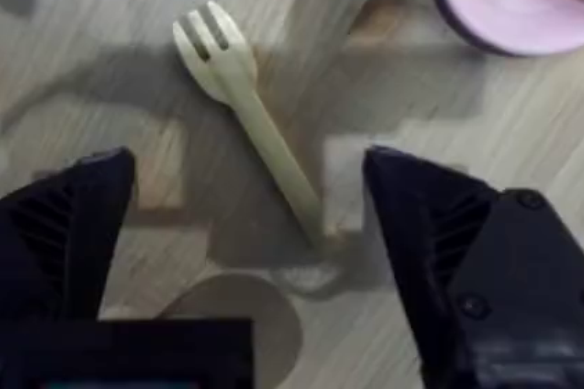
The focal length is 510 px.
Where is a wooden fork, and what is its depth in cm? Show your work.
Location: (219, 58)
Edges: (190, 12), (320, 218)
Size in pixels = sqrt((320 - 190)^2 + (218 - 12)^2) = 244 px
Physical size: about 9.8 cm
Distance from the camera = focal length * physical size / size in pixels = 510 * 9.8 / 244 = 20.5 cm
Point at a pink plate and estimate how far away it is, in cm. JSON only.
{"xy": [508, 6], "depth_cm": 18.7}
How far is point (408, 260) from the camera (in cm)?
16.4
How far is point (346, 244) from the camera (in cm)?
21.4
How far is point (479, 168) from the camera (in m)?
0.208
